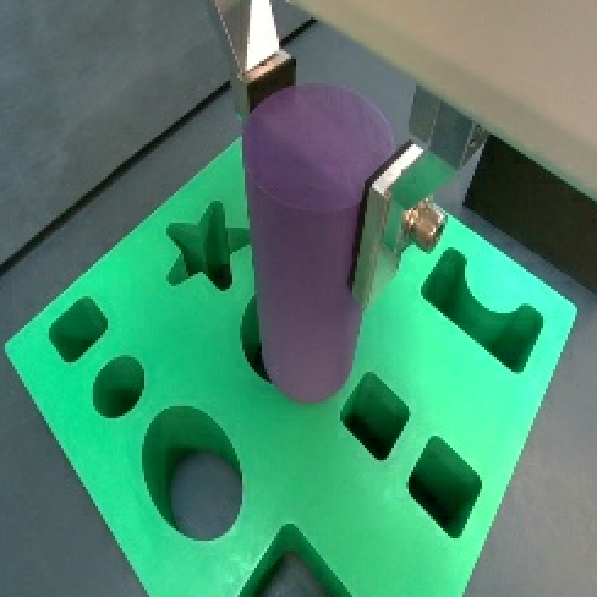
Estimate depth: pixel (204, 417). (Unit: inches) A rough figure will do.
7
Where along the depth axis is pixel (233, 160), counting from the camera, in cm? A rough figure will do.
27
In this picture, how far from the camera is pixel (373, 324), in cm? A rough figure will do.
21
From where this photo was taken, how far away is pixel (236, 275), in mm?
225
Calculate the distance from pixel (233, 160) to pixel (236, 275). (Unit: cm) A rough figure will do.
8
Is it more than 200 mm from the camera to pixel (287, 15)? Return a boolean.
True
